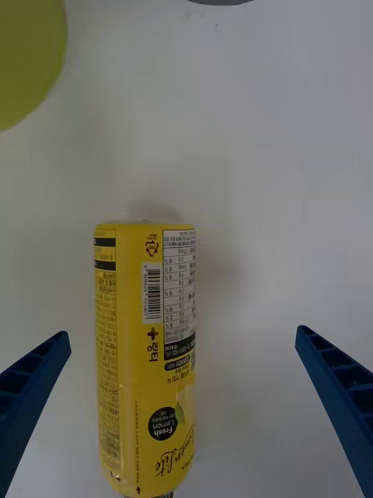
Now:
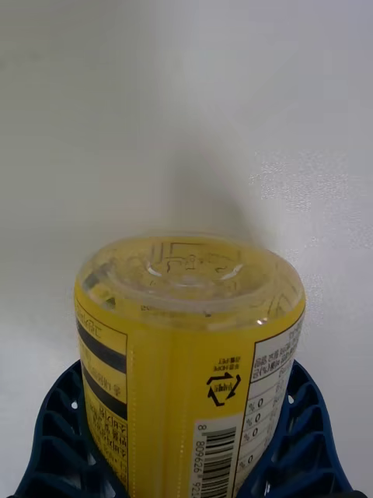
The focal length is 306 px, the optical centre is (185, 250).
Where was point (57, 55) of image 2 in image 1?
[94, 134]
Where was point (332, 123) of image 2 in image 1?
[235, 164]
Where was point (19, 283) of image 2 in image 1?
[59, 259]
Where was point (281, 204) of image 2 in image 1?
[213, 206]
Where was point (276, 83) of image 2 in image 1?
[205, 146]
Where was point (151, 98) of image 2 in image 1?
[142, 153]
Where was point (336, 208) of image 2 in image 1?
[243, 207]
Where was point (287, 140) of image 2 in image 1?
[213, 173]
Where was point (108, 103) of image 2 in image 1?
[119, 156]
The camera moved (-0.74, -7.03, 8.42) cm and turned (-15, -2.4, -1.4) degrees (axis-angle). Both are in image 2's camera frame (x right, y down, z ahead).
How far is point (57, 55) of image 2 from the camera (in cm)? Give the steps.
Same point in image 1: (94, 134)
Lens distortion: small
Without the rotation = (94, 134) rotated by (15, 2.4, 1.4) degrees = (99, 29)
Disparity in x = 99 - 57 = 42 px
Pixels from centre = 99 - 185 = -86 px
Depth = (focal length * move right - pixels from centre * move ahead) / disparity = (306 * (-0.74) - (-86) * 8.42) / 42 = (-226.44 - (-724.12)) / 42 = 497.68 / 42 = 11.8 cm
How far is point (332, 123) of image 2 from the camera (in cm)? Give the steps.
Same point in image 1: (235, 164)
Lens distortion: small
Without the rotation = (235, 164) rotated by (15, 2.4, 1.4) degrees = (259, 69)
Disparity in x = 259 - 332 = -73 px
Pixels from centre = 259 - 185 = 74 px
Depth = (focal length * move right - pixels from centre * move ahead) / disparity = (306 * (-0.74) - 74 * 8.42) / (-73) = (-226.44 - 623.08) / (-73) = -849.52 / (-73) = 11.6 cm
